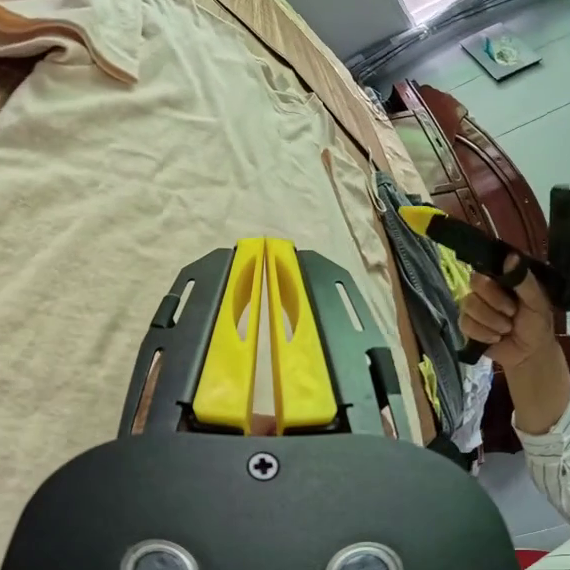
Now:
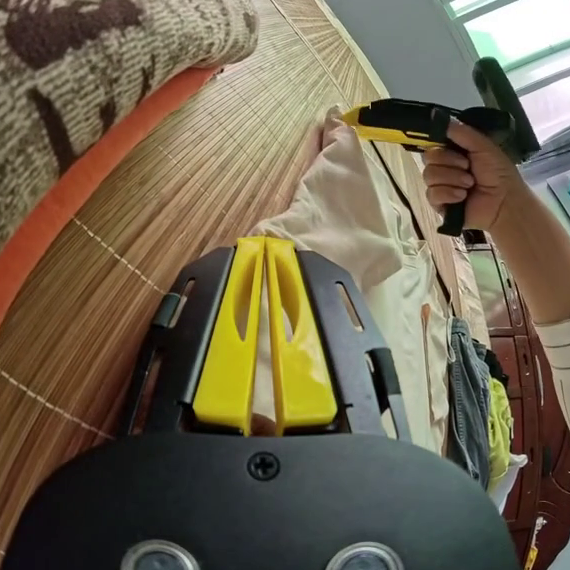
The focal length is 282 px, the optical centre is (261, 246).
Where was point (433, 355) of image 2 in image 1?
[350, 200]
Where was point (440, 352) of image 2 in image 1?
[360, 199]
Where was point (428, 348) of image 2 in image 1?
[340, 193]
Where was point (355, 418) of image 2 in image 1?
on the gripper
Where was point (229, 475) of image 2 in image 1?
on the gripper
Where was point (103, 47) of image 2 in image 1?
moved
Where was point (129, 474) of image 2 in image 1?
on the gripper
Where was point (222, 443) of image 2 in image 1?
on the gripper
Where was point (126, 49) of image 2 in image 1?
moved
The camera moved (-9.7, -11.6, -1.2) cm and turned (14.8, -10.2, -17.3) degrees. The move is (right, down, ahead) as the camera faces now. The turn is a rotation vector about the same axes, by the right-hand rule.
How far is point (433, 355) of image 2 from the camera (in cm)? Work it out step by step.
Same point in image 1: (350, 200)
Lens distortion: too large to triangulate
Depth ≈ 50.7 cm
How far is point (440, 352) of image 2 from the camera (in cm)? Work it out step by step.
Same point in image 1: (360, 199)
Lens distortion: too large to triangulate
Depth ≈ 54.1 cm
